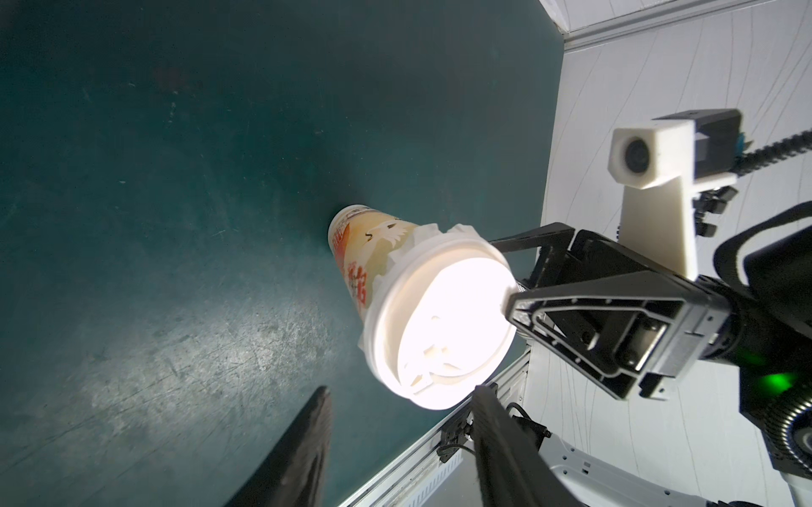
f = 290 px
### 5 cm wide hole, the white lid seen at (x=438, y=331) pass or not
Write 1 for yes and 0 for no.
0

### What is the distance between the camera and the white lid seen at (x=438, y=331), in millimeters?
139 mm

